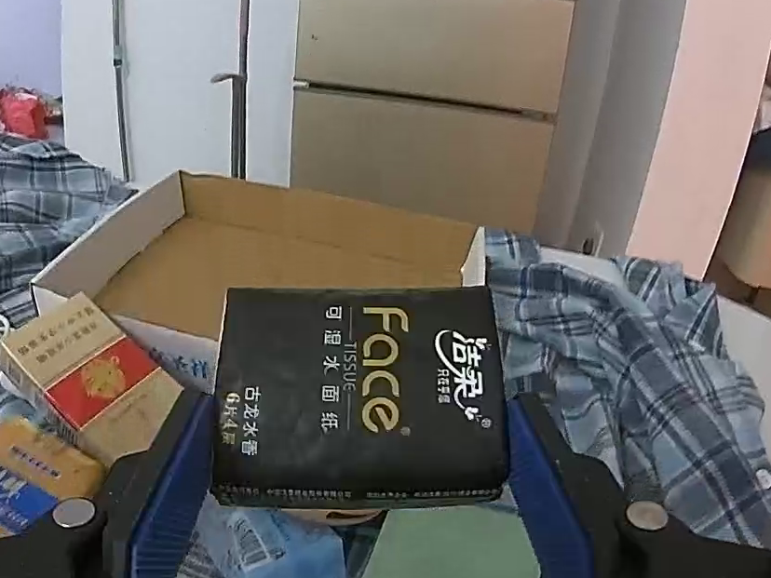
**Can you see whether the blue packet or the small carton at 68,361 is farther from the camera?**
the small carton

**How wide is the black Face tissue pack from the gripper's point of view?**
Approximately 0.059 m.

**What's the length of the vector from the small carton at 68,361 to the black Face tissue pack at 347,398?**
Best guess: 0.176 m.

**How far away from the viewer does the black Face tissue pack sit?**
About 0.114 m.

